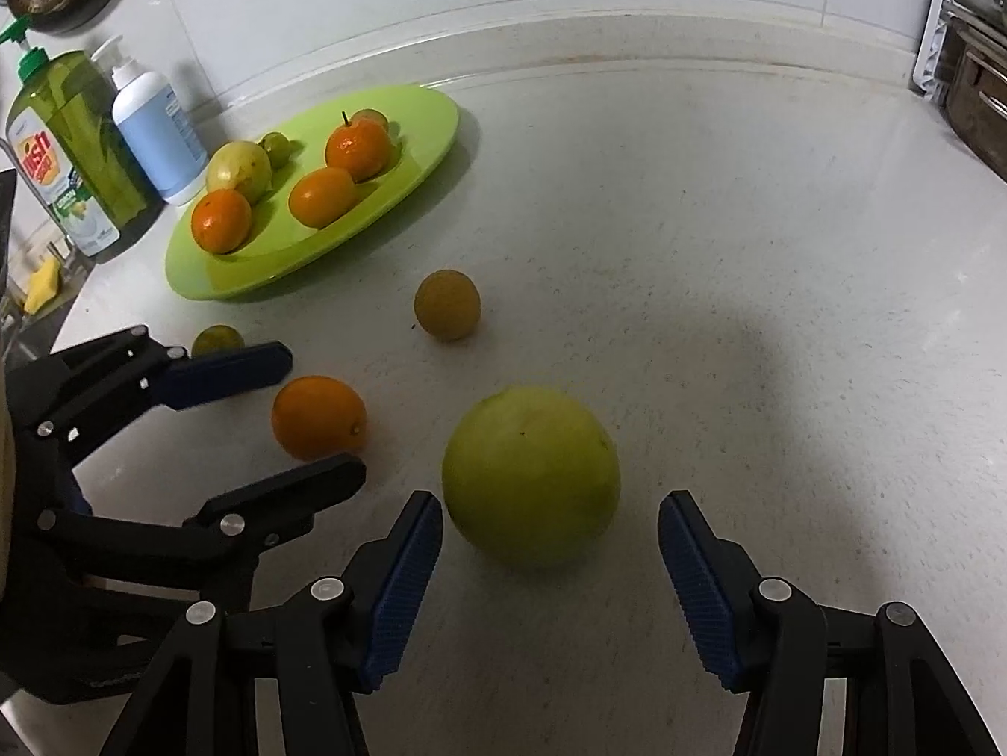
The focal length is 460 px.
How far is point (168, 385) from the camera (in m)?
0.12
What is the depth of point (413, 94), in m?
0.28
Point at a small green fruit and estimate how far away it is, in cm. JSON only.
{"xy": [217, 340], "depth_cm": 16.9}
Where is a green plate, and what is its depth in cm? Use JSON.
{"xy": [425, 116], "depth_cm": 26.1}
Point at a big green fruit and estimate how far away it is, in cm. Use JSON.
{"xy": [531, 476], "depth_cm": 10.4}
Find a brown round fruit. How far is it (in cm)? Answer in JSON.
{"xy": [447, 304], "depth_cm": 16.4}
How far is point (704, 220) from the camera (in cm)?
20.4
